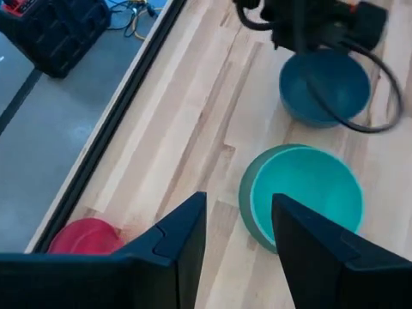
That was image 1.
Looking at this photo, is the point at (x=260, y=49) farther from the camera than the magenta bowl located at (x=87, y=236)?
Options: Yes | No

Yes

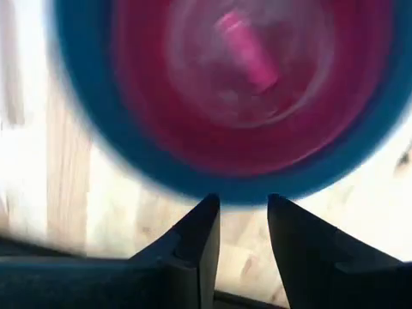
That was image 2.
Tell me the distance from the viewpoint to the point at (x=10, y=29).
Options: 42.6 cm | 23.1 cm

23.1 cm

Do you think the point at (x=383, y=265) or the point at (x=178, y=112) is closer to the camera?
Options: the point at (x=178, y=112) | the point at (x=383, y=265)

the point at (x=383, y=265)

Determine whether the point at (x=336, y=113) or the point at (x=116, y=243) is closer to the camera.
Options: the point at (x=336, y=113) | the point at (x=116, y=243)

the point at (x=336, y=113)

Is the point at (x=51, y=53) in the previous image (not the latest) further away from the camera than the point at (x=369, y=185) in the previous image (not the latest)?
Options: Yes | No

Yes

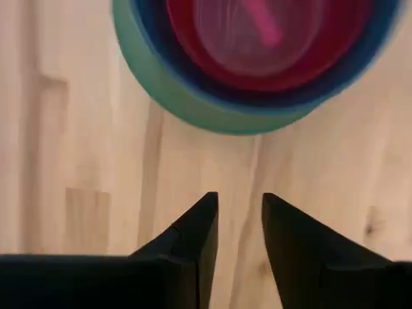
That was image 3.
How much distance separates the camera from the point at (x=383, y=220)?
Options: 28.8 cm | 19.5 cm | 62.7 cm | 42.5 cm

28.8 cm

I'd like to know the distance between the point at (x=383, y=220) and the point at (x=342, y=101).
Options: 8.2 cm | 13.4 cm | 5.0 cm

13.4 cm

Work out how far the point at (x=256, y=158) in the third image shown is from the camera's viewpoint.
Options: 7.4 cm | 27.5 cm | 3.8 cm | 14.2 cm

27.5 cm

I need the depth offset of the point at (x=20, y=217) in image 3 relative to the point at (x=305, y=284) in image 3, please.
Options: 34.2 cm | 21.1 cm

21.1 cm

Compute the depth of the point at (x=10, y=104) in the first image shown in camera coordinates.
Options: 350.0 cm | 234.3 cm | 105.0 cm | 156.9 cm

156.9 cm

